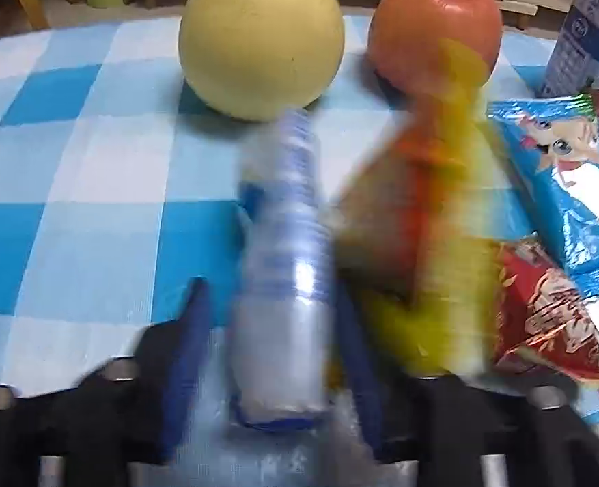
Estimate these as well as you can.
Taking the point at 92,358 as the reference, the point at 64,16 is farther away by 973mm.
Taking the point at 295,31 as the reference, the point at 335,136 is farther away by 43mm.
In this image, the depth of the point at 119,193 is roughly 168mm.
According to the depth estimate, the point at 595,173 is 158mm from the camera.
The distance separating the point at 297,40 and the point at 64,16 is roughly 1402mm.
